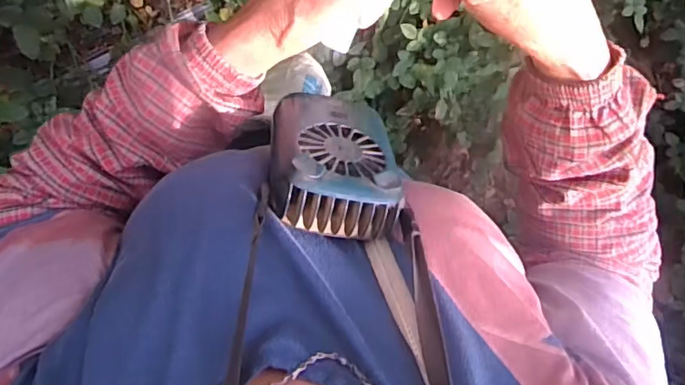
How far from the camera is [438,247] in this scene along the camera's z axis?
13.09 inches

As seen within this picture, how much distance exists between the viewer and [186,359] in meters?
0.25

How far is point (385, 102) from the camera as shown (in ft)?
4.15

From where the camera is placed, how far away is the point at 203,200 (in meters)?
0.33

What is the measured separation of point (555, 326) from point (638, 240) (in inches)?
5.66

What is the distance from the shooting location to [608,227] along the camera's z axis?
1.393 feet

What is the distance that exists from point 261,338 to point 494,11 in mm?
227

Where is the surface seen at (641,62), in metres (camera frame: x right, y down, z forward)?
(0.909, -0.397, 1.659)

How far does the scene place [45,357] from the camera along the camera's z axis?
24.9 centimetres

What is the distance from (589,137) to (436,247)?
5.10 inches

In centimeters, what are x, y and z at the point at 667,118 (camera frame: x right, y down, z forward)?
(85.8, -19.6, 144.8)

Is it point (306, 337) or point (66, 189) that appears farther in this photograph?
point (66, 189)

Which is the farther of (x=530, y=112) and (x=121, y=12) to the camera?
(x=121, y=12)

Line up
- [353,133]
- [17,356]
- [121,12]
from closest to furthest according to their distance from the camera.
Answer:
[17,356] < [353,133] < [121,12]

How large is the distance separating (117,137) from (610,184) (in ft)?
1.16

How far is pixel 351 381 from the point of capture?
0.27 meters

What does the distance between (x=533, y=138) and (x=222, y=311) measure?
0.24 m

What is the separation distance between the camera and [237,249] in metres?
0.29

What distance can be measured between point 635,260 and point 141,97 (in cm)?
39.3

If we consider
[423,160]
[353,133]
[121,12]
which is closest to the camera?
[353,133]

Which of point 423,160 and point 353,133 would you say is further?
point 423,160

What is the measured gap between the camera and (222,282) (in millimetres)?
279

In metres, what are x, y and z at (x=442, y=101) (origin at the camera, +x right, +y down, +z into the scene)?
(0.216, -0.196, 1.168)
